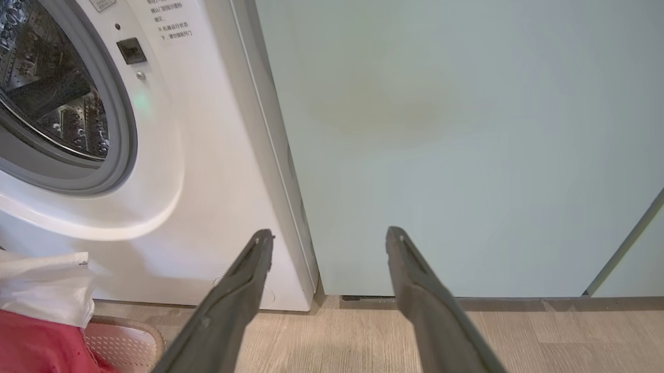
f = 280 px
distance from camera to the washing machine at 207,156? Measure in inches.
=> 12.1 inches
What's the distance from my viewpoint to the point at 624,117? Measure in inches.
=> 9.9 inches
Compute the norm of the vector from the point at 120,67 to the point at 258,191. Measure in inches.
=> 7.4 inches
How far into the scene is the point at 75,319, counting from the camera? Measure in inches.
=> 12.6 inches
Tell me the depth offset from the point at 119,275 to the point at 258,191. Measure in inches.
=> -6.5 inches
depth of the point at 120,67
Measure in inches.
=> 10.7 inches
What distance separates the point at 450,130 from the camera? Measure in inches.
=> 10.7 inches
